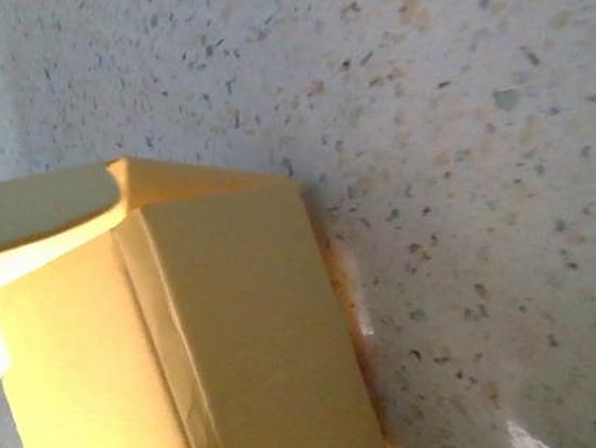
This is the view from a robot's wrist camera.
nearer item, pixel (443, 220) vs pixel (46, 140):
Pixel (443, 220).
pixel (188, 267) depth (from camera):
4in.
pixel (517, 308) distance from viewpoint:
4in.
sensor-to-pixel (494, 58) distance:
4in.
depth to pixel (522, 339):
4in.
